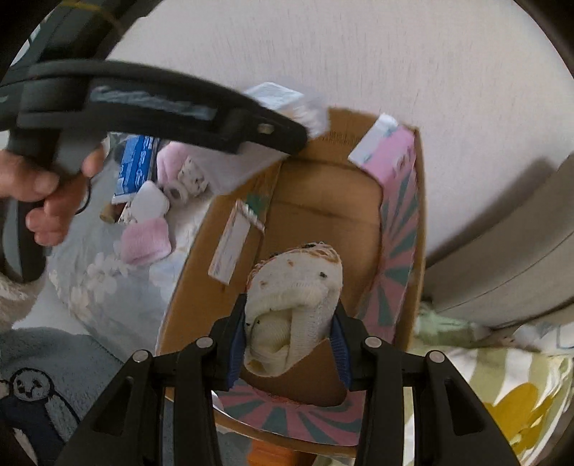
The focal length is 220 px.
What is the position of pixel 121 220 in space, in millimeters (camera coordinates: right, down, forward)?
(-262, -37, 278)

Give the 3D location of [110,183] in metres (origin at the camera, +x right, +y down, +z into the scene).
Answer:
(-0.353, -0.119, 0.326)

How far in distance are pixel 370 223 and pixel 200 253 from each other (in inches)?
7.48

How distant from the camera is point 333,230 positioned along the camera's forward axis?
24.9 cm

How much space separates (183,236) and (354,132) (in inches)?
9.79

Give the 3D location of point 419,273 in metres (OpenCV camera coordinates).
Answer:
(0.088, 0.020, 0.127)

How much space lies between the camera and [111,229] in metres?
0.281

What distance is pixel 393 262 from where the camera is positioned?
0.171 meters

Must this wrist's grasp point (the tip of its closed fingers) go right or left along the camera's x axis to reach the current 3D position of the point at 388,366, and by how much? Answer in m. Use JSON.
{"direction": "right", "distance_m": 0.033}

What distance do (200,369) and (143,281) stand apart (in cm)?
24.2

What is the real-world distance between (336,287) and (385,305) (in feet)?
0.245

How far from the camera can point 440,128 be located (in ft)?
0.633

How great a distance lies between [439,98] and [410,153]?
0.084 meters

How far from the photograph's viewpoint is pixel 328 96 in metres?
0.221

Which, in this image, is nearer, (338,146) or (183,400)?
(183,400)

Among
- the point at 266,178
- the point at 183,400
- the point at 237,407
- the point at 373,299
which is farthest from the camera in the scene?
the point at 266,178

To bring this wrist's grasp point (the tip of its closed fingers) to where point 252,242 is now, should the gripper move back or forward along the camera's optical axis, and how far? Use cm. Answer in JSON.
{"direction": "forward", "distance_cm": 9.5}

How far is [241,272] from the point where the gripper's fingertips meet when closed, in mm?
94

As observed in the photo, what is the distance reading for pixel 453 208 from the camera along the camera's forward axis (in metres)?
0.296

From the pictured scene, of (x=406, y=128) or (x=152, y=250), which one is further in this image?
(x=152, y=250)

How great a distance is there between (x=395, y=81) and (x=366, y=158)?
0.355ft

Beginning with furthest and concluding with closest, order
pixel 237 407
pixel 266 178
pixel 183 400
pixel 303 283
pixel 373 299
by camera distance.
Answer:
1. pixel 266 178
2. pixel 373 299
3. pixel 237 407
4. pixel 303 283
5. pixel 183 400

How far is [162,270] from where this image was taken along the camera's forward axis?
0.247 metres

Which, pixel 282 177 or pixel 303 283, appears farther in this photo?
pixel 282 177

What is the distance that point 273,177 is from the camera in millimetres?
261

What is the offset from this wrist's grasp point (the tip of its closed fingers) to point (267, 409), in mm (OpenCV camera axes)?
(-17, 96, 10)

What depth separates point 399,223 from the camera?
185 mm
